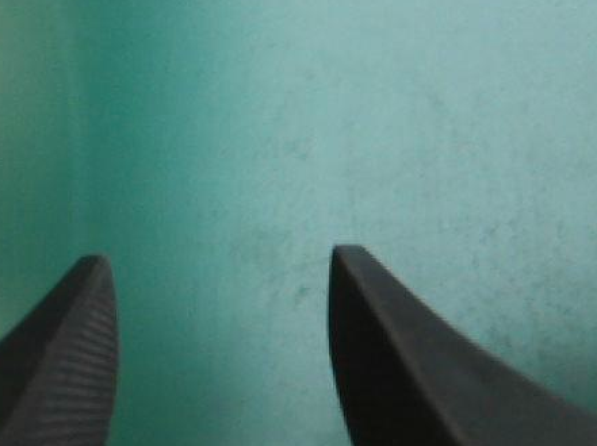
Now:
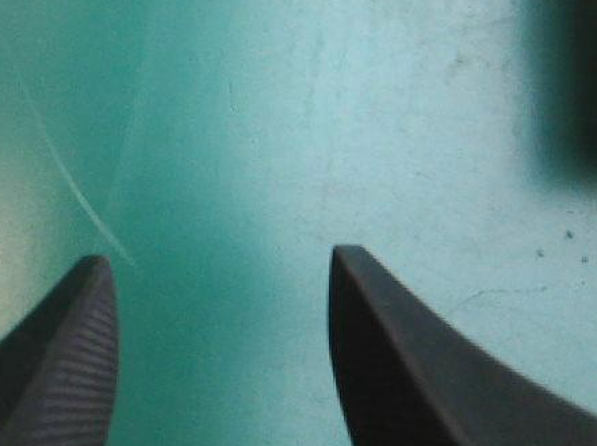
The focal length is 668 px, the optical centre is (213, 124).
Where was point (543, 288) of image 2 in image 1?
out of view
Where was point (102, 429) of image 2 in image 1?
on the gripper
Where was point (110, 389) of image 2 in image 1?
on the gripper
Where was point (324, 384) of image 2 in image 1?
out of view
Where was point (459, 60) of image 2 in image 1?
[291, 283]
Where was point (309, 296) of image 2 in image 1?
out of view
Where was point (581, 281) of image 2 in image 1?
out of view
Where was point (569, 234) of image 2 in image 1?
hidden
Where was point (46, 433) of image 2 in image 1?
on the gripper
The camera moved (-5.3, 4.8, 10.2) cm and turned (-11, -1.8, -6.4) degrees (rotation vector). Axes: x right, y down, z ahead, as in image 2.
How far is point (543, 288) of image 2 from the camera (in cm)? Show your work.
Match in image 1: out of view, so can't triangulate
Depth by eye ≈ 26.2 cm
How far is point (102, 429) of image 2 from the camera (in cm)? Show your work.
Match in image 1: it moves with the camera, so can't triangulate
Depth by eye ≈ 10.4 cm
